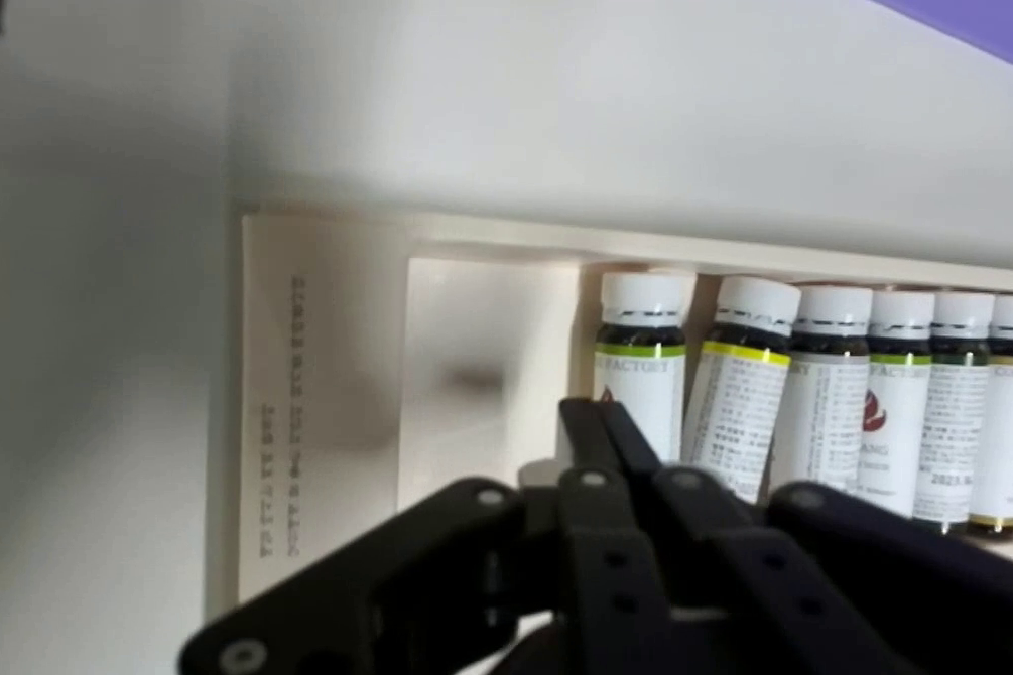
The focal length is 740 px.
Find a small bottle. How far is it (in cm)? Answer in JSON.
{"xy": [821, 404], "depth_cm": 22.9}
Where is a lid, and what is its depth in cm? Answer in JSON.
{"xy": [755, 300], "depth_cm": 22.1}
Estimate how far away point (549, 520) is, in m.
0.124
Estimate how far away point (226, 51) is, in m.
0.175
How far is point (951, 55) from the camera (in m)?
0.240
